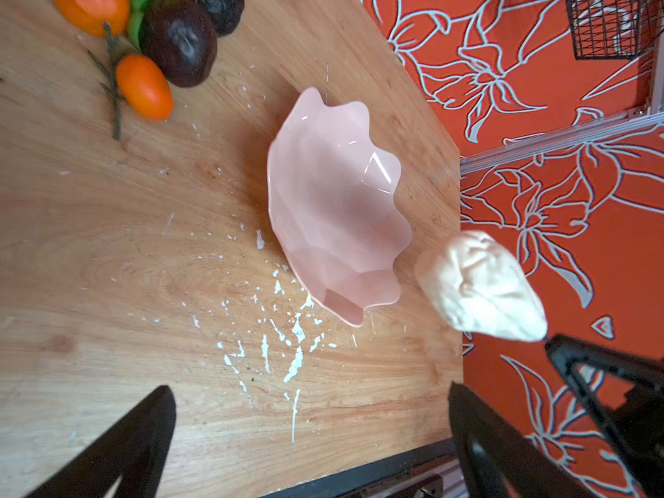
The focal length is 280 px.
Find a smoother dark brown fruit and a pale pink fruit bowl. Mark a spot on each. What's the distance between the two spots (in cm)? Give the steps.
Smoother dark brown fruit: at (177, 37), depth ≈ 21.0 cm
Pale pink fruit bowl: at (343, 232), depth ≈ 39.8 cm
Offset across the image ≈ 19.9 cm
Depth offset = 39.8 - 21.0 = 18.8 cm
Distance = √(offset across the image² + depth offset²) = √(19.9² + 18.8²) = 27.4 cm
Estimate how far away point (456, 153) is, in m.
0.819
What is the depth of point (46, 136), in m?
0.191
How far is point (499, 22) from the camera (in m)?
0.521
